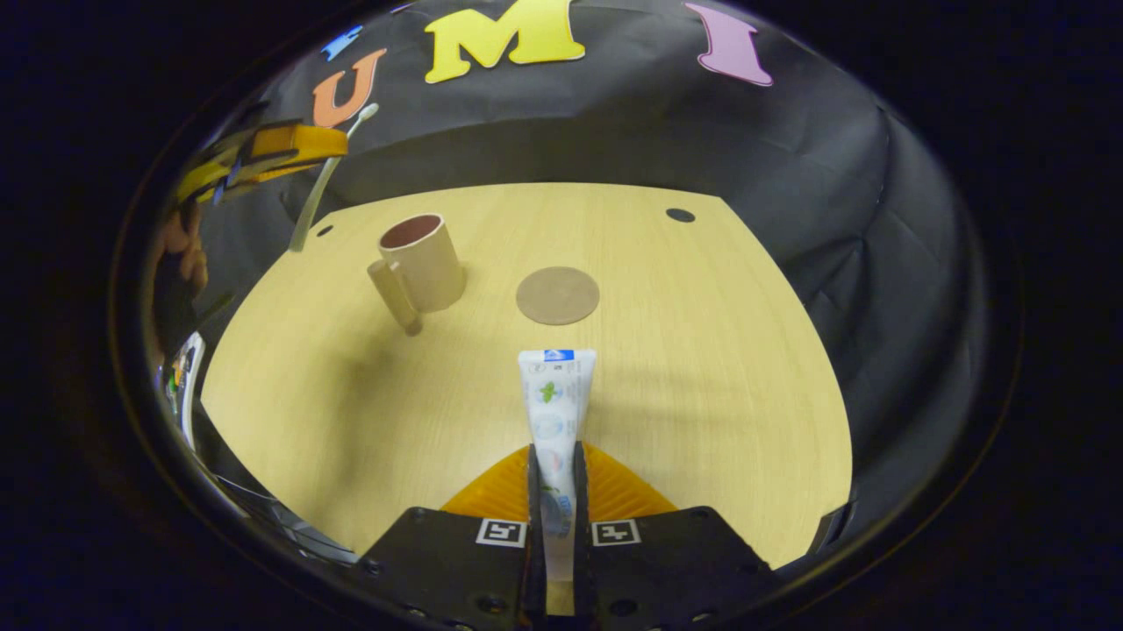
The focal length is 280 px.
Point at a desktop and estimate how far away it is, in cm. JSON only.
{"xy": [702, 368], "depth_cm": 23.6}
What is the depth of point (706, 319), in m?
0.276
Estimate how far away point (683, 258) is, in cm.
34.7
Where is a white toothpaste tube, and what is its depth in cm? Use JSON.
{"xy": [554, 394], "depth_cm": 13.6}
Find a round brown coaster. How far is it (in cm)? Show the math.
Position in the image: (558, 294)
Edge pixels: (516, 296), (599, 296)
Size in the image = 599 - 516 = 83 px
Actual size ~ 8.9 cm
Distance = focal length * actual size / size in the image = 280 * 8.9 / 83 = 30.0 cm
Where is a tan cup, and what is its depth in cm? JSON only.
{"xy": [421, 263], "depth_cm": 23.8}
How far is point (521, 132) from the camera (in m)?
0.443
